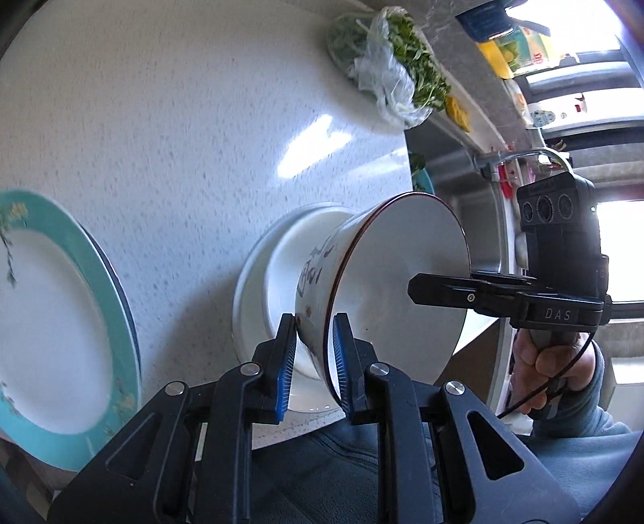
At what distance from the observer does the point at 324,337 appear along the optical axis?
0.096m

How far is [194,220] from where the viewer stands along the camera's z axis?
0.647 ft

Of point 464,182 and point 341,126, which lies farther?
point 464,182

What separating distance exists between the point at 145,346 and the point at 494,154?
1.072m

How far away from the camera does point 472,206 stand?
92.6cm

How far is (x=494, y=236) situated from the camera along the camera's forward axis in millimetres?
859

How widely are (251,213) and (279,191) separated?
0.039 m

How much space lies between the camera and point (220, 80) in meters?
0.208

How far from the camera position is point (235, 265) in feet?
0.716

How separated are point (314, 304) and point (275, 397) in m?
0.049

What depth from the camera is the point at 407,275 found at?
167 millimetres

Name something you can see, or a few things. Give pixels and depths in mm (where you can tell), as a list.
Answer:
- plain white bowl [281, 258]
- teal-rimmed plate [60, 322]
- white counter [160, 120]: 175 mm

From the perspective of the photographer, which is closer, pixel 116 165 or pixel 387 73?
pixel 116 165

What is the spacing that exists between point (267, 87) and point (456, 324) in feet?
1.039

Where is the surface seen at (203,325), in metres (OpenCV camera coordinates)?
(-0.100, 0.055, 0.196)

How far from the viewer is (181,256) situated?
7.48 inches

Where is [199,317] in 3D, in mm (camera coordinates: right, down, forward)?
(-102, 47, 196)

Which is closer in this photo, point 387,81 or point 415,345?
point 415,345
